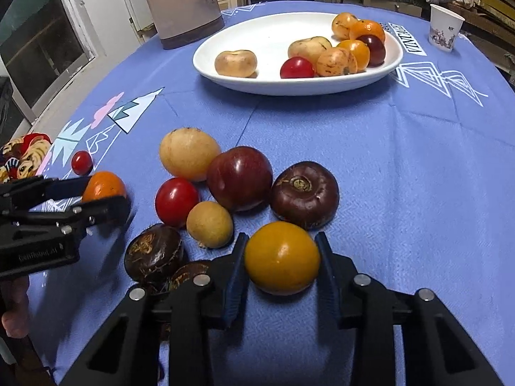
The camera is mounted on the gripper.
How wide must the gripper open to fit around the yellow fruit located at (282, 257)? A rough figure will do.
4 cm.
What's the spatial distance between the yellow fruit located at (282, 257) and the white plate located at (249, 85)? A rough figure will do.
14 cm.
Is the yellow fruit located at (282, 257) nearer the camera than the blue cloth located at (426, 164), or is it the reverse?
The yellow fruit.
